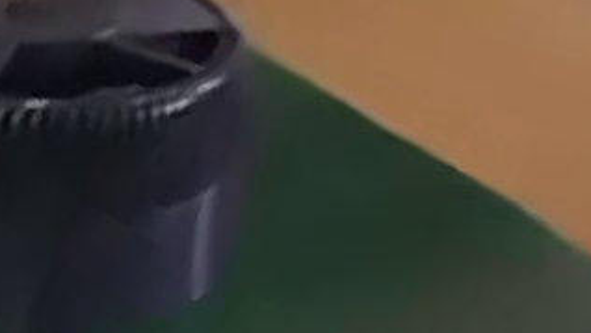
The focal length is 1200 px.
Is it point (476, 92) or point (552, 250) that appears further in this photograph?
point (476, 92)

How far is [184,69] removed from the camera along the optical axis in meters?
0.636

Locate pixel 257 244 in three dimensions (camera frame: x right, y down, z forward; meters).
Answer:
(-0.029, 0.059, 0.910)

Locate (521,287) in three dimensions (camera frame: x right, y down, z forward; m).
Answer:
(0.162, 0.087, 0.878)

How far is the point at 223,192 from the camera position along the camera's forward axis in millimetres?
677

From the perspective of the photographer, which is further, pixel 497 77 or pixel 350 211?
pixel 497 77

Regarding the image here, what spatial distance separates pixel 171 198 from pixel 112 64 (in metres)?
0.080

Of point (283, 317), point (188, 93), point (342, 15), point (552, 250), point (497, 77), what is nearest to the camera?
point (188, 93)

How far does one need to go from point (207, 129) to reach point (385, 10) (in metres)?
1.113

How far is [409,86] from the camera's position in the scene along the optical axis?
5.901 ft

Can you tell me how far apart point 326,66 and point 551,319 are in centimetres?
106.4

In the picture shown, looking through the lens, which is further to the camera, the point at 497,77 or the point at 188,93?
the point at 497,77

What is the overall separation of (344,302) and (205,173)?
0.957ft

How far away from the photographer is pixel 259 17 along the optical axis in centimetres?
186.8

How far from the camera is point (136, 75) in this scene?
0.650 meters

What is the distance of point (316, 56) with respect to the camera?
1.899 meters

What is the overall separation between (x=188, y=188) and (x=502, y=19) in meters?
0.974

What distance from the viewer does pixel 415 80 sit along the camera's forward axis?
1.788 meters

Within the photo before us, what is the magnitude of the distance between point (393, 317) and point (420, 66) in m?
0.883

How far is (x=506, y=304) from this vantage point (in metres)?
0.889

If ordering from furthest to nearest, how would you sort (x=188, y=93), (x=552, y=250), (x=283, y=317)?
(x=283, y=317)
(x=552, y=250)
(x=188, y=93)

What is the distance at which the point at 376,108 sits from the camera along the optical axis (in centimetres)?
188.4

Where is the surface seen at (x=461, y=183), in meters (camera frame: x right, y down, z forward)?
(0.116, 0.012, 0.850)
